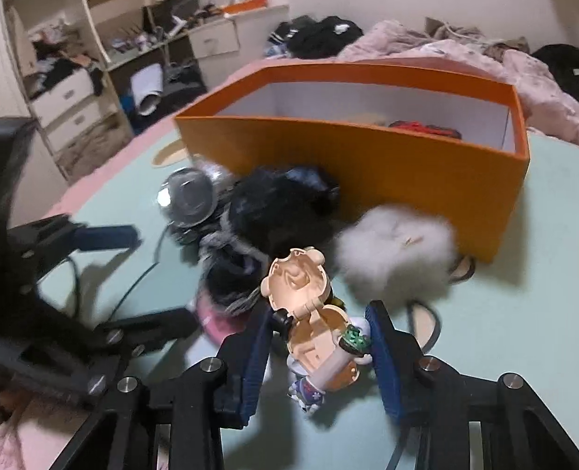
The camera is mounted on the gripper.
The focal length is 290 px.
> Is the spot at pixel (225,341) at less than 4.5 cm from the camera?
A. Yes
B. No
B
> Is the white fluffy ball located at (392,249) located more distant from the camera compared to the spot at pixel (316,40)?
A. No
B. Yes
A
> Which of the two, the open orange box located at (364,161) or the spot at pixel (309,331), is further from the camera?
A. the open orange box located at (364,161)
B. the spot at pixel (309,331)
A
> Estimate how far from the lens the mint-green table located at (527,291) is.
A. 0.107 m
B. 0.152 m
A
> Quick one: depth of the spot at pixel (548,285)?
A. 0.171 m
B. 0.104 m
B
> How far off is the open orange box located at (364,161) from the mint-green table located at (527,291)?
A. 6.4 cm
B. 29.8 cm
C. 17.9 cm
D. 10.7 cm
D
